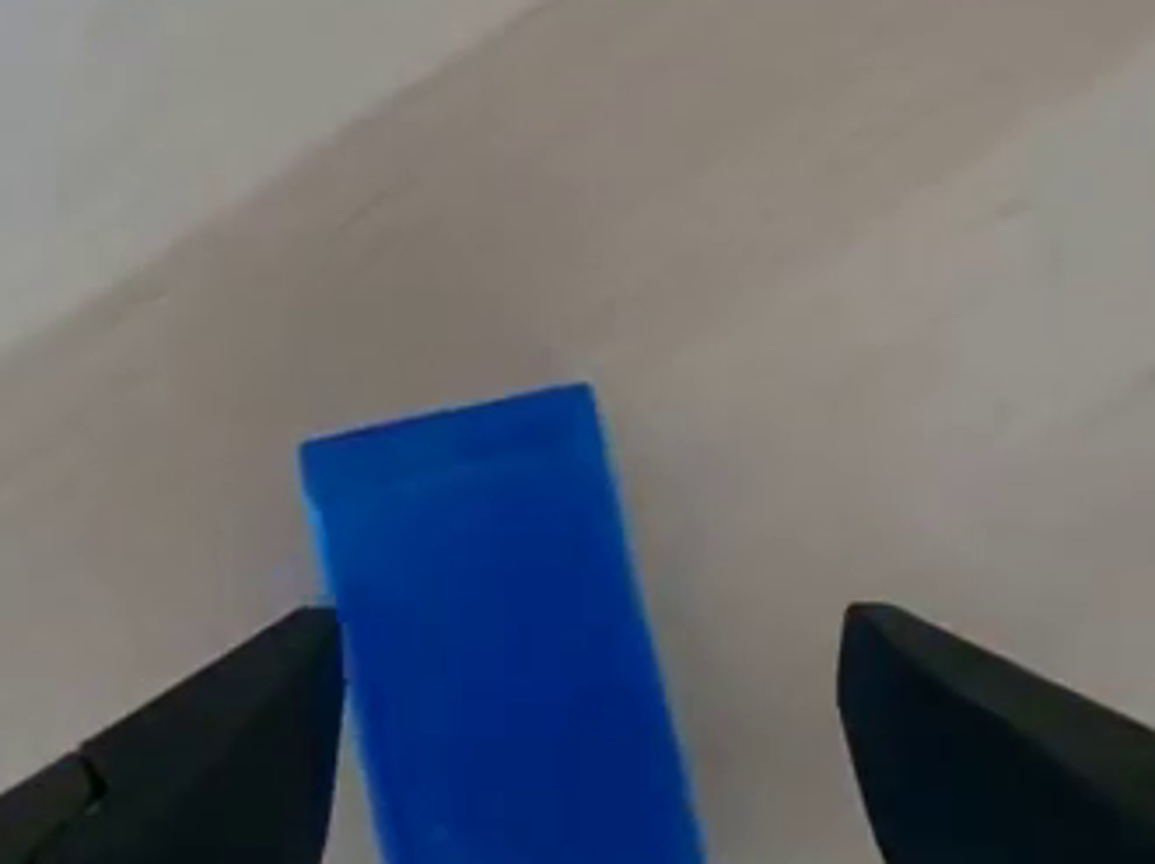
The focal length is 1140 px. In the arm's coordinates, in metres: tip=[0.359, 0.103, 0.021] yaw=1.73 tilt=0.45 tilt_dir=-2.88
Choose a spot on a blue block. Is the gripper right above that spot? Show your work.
Blue block: at (516, 736)
Spot straight below the gripper: (603, 644)
Gap right in the picture ≈ -0.010 m
Gap up in the picture ≈ -0.011 m
Picture right, in the arm's axes = (cos(yaw), sin(yaw)) = (cos(1.73), sin(1.73)) = (-0.159, 0.987)
Picture up, in the arm's axes = (-sin(yaw), cos(yaw)) = (-0.987, -0.159)
Move = gap right × picture right + gap up × picture up = -0.010 × (-0.159, 0.987) + (-0.011) × (-0.987, -0.159) = (0.012, -0.008) m
New position = tip + move = (0.359, 0.103) + (0.012, -0.008) = (0.371, 0.095) m
Distance to move = √(0.012² + (-0.008)²) = 0.014 m
Lined up (within 0.02 m)? 0.014 < 0.02, so yes
